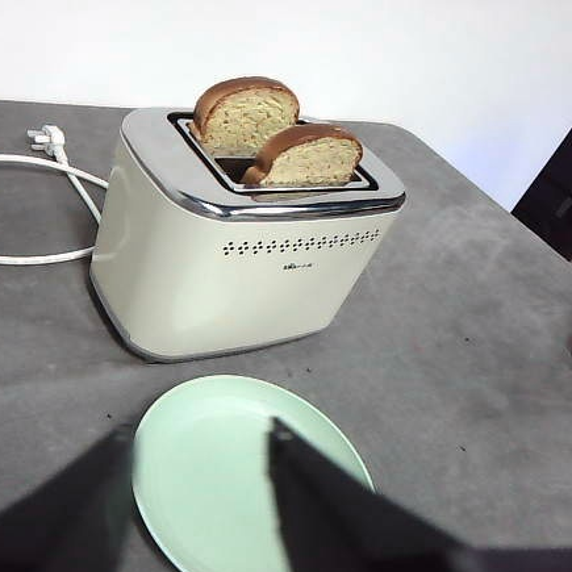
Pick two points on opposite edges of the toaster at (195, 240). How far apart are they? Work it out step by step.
Actual span ≈ 24.2 cm
Opposite edges: (100, 222), (359, 273)
Span in pixels = √((359 - 100)² + (273 - 222)²) = 264 px
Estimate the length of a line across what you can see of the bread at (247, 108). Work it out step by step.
Actual span ≈ 8.5 cm
Opposite edges: (203, 143), (281, 83)
Span in pixels = √((281 - 203)² + (143 - 83)²) = 98 px
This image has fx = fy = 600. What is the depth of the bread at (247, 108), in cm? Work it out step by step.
Depth = focal length × actual span / span in pixels = 600 × 8.5 / 98 = 52.0 cm
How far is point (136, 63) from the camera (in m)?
0.87
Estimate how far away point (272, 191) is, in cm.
45.5
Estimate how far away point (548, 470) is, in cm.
59.7
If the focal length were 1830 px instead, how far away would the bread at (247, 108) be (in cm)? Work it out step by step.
Depth = focal length × actual span / span in pixels = 1830 × 8.5 / 98 = 158.7 cm
